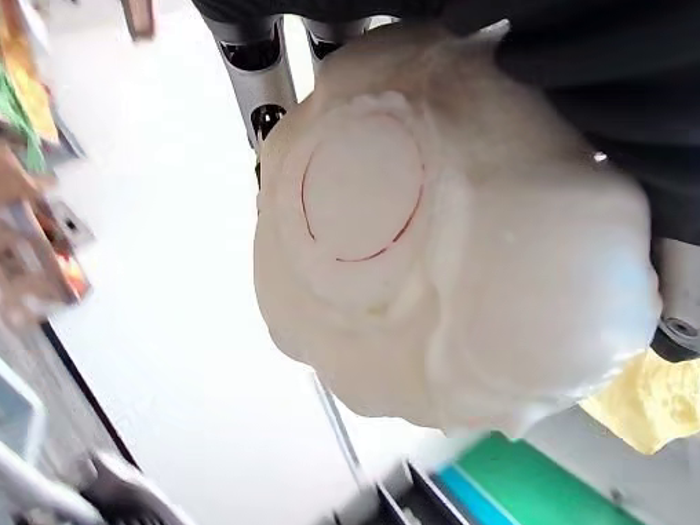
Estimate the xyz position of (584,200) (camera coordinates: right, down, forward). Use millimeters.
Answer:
(38, -10, 64)

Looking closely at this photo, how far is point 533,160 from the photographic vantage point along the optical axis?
0.067m

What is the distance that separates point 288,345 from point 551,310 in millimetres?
58

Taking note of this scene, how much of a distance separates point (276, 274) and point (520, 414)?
0.057m

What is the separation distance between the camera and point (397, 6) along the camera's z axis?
3.18 inches

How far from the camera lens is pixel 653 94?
49mm

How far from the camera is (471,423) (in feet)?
0.263

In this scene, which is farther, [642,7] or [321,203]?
[321,203]

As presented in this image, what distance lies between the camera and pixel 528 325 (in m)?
0.068

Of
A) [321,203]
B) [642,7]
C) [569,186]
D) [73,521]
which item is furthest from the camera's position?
[73,521]

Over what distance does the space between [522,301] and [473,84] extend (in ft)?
0.128

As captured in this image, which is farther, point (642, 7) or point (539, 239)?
point (539, 239)

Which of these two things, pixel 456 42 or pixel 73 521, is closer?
pixel 456 42

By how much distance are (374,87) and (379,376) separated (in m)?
0.058

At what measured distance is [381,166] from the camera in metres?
0.078

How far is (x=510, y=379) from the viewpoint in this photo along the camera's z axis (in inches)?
2.86

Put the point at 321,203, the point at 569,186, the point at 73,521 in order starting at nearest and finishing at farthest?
the point at 569,186 < the point at 321,203 < the point at 73,521

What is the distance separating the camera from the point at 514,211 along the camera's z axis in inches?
2.70

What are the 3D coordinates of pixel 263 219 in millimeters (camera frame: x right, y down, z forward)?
(-19, -10, 97)

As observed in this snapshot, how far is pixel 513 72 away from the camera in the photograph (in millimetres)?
61

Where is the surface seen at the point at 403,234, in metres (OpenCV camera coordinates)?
(0.010, -0.005, 0.077)

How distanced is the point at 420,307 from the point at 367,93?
4.3 cm
